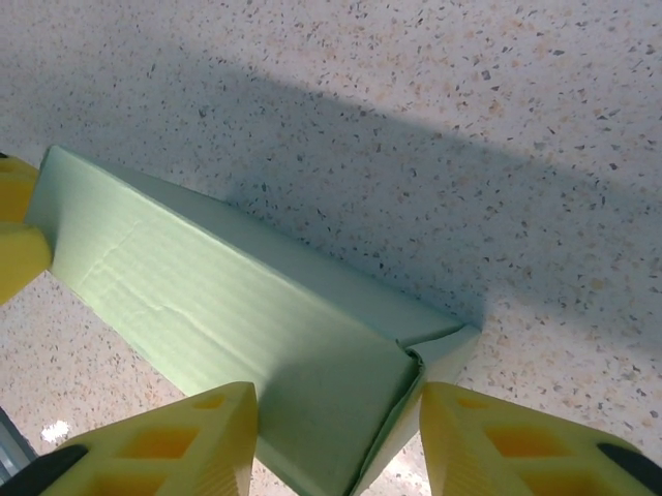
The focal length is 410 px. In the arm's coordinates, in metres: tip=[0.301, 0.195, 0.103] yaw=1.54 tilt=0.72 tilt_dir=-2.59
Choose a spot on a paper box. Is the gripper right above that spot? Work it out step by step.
Paper box: pixel (219, 299)
Where the gripper would land: (338, 402)
Offset right in the picture ≈ -0.032 m
Offset up in the picture ≈ 0.024 m
Picture right, in the arm's axes = (cos(yaw), sin(yaw)) = (cos(1.54), sin(1.54)) = (0.031, 1.000)
Picture up, in the arm's axes = (-sin(yaw), cos(yaw)) = (-1.000, 0.031)
Move = offset right × picture right + offset up × picture up = -0.032 × (0.031, 1.000) + 0.024 × (-1.000, 0.031) = (-0.025, -0.031) m
Goal = tip + move = (0.301, 0.195) + (-0.025, -0.031) = (0.276, 0.164) m
Length of the move = √((-0.025)² + (-0.031)²) = 0.040 m
Lined up (within 0.02 m)? 0.040 ≥ 0.02, so no
